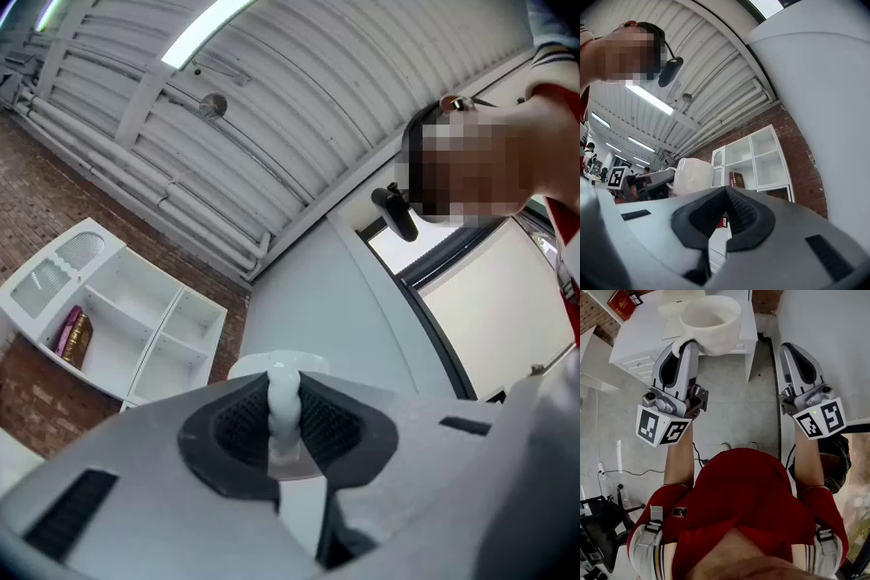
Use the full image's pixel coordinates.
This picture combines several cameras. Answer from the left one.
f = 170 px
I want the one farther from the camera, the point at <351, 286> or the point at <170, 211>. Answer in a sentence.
That's the point at <170, 211>.

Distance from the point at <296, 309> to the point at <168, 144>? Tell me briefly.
Around 1896 millimetres.

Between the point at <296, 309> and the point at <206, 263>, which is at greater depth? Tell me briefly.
Probably the point at <206, 263>.

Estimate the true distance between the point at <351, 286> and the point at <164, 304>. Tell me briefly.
Looks like 1154 millimetres.

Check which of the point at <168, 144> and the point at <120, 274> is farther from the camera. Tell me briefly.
Farther: the point at <168, 144>

